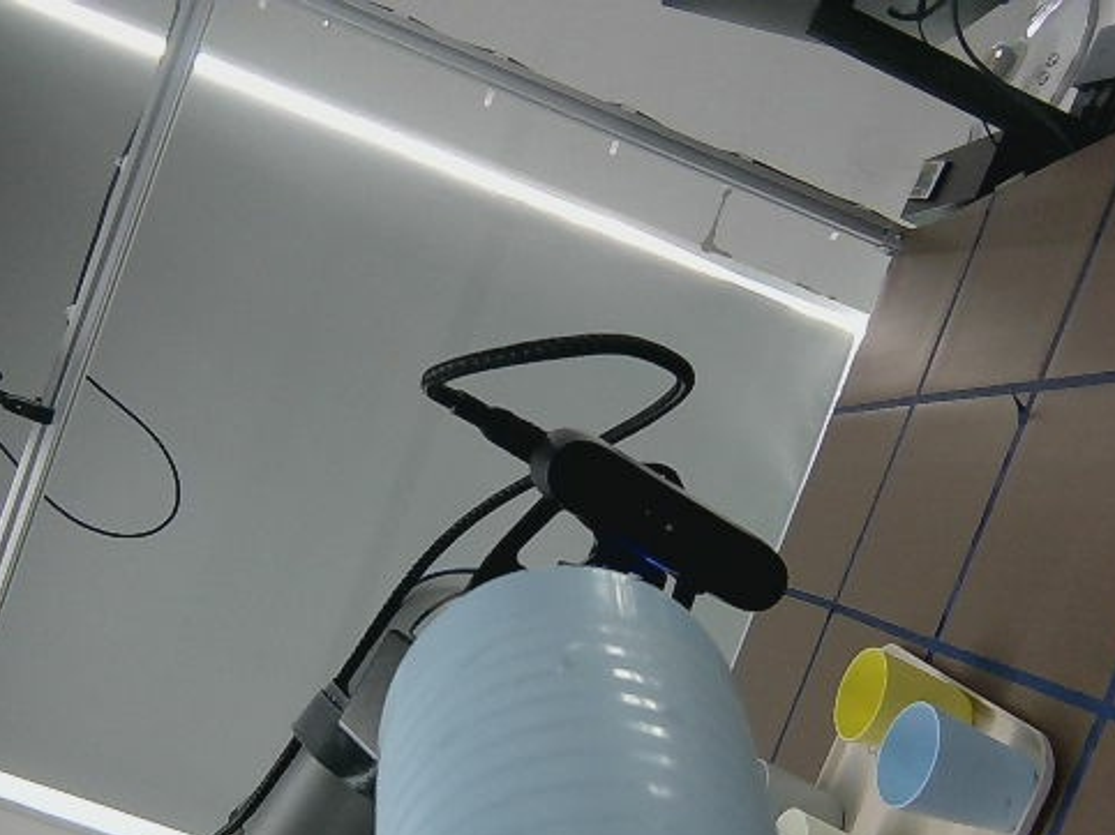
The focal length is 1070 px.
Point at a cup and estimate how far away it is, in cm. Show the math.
Position in the image: (943, 771)
Edge pixels: (935, 814), (977, 730)
Span in the image = sqrt((977 - 935)**2 + (814 - 730)**2) = 94 px
Physical span ~ 6.4 cm
Distance = focal length * physical span / span in the image = 1070 * 6.4 / 94 = 72.9 cm
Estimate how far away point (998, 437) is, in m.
0.952
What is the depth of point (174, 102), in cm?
132.4
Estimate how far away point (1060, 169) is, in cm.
101.7
